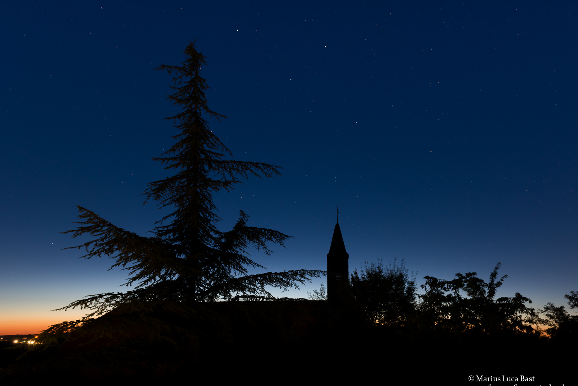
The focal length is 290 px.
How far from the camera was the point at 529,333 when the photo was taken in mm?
12896

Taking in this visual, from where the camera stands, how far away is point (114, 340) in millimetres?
8240

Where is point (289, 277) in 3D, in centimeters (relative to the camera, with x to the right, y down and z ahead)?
(0, 298, 1032)

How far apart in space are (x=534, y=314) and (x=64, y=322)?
684 inches

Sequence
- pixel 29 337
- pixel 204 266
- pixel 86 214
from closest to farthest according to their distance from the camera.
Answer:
1. pixel 29 337
2. pixel 86 214
3. pixel 204 266

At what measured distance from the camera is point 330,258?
3610 centimetres

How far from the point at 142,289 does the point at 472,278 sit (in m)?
13.9

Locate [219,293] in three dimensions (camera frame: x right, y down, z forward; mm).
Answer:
(-2423, 3476, 10163)

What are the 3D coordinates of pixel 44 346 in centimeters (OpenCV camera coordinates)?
(-596, 374, 711)

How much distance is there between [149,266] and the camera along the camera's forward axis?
886cm

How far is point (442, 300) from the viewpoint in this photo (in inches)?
539

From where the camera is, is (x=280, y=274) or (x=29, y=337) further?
(x=280, y=274)

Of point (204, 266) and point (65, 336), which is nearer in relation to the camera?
point (65, 336)

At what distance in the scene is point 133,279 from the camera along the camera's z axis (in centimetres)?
922

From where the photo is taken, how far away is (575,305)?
97.5ft

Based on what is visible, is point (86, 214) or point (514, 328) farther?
point (514, 328)

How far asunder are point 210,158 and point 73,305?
6958 millimetres

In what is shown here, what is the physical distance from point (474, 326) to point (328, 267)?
22.9 m

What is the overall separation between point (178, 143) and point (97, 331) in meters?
7.43

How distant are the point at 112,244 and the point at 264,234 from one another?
5.43 m

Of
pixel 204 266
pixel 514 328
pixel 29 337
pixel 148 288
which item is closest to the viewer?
pixel 29 337

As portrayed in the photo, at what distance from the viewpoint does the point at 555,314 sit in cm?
3196

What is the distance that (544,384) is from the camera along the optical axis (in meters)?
11.0
